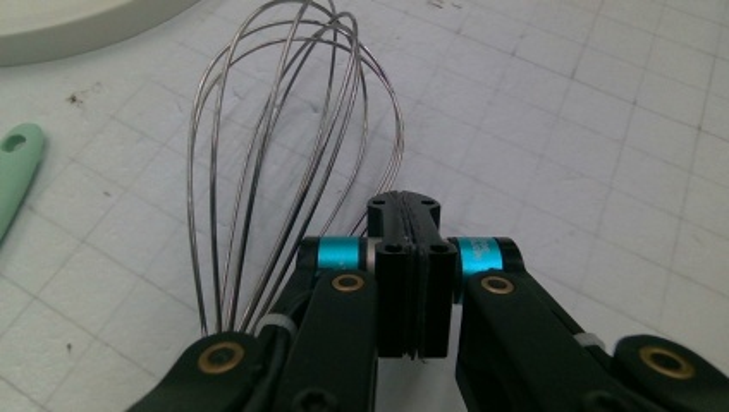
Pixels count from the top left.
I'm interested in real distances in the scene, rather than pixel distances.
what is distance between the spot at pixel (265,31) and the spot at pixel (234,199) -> 74 mm.
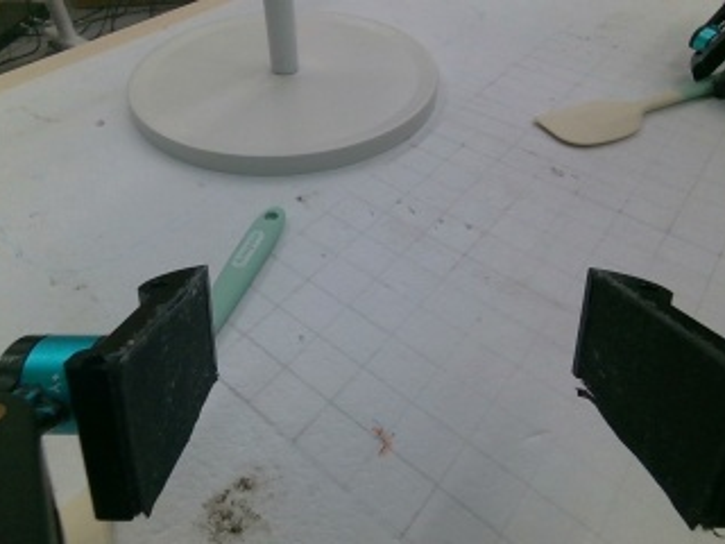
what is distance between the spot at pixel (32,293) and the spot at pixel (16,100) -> 190 mm.
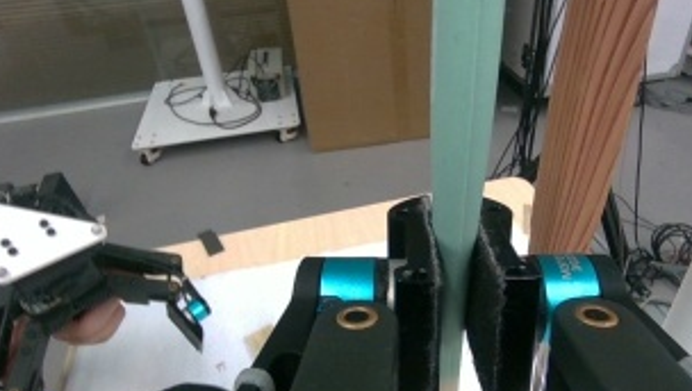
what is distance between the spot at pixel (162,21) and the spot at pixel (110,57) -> 303 mm.
